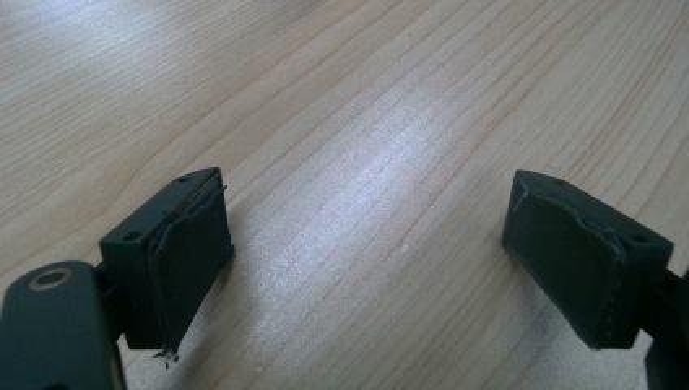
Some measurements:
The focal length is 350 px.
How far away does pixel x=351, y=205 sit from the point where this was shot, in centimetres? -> The camera is 10.8 cm from pixel x=351, y=205.
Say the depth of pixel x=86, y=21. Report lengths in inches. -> That's 5.4 in.
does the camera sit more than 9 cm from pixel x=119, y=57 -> Yes
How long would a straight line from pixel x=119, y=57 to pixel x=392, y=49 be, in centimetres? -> Estimated: 10.2 cm.
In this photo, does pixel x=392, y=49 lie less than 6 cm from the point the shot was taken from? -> No
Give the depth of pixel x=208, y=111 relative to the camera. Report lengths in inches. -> About 4.8 in.
